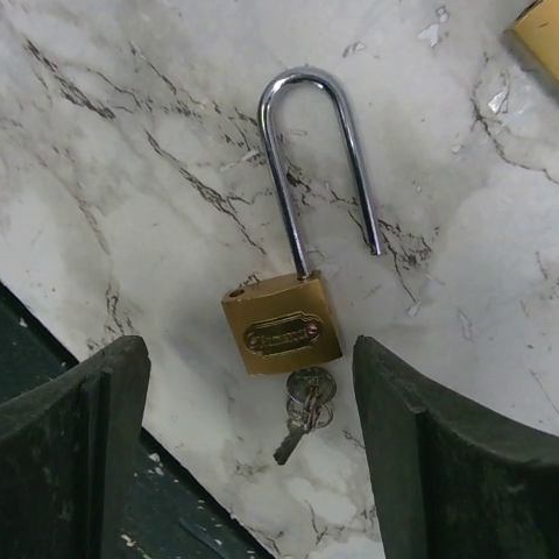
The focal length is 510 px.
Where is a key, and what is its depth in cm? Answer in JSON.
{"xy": [303, 407], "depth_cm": 16.7}
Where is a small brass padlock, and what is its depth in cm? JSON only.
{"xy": [282, 334], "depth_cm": 14.4}
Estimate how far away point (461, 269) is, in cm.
14.1
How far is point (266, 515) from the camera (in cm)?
19.0
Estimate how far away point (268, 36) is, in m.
0.127
